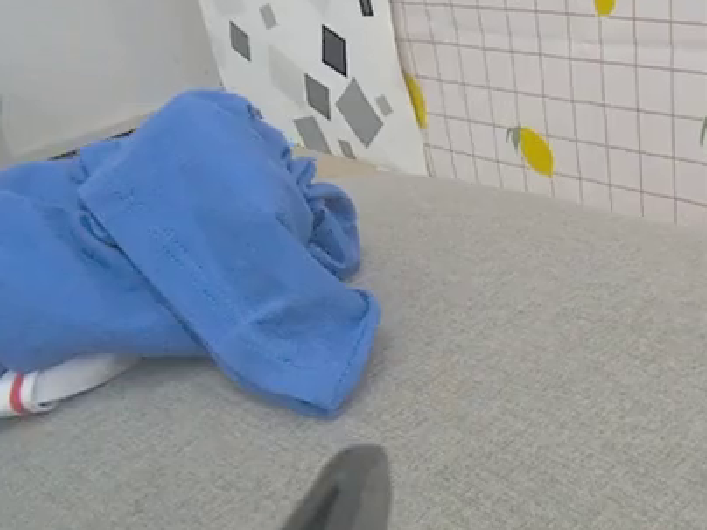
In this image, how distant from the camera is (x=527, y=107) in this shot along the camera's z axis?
3.758ft

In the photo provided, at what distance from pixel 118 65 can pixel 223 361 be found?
1849mm

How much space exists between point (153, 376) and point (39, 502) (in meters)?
0.077

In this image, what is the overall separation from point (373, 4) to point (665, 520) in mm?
1161

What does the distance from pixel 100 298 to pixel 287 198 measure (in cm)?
8.3

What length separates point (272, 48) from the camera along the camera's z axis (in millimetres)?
1570

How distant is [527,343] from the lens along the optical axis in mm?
340

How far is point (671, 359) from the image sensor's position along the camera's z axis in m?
0.310

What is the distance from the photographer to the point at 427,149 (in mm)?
1348

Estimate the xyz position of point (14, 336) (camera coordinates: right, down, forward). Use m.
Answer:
(-0.126, 0.029, 0.361)

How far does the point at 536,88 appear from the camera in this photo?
1.115m

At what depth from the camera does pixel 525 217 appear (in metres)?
0.474

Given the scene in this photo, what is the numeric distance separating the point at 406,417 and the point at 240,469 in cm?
6.0

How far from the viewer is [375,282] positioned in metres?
0.423

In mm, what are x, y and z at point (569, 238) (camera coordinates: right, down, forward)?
(110, -14, 433)

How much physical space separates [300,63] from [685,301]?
123.4 cm

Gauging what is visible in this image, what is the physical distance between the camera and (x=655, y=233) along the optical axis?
16.81 inches

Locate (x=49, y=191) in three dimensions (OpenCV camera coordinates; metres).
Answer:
(-0.126, -0.029, 0.412)
